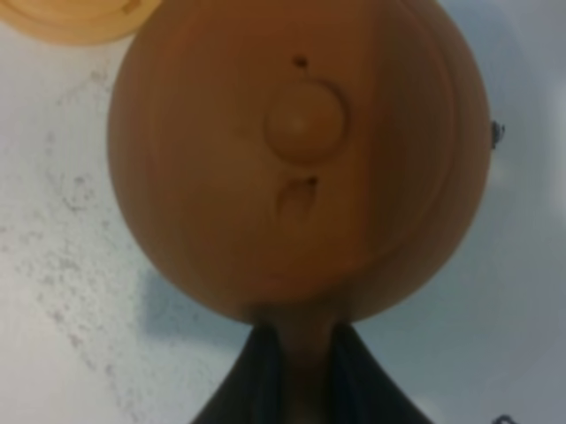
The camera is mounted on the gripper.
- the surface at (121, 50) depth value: 0.171 m
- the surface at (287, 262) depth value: 0.123 m
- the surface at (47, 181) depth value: 0.172 m
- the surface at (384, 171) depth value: 0.127 m
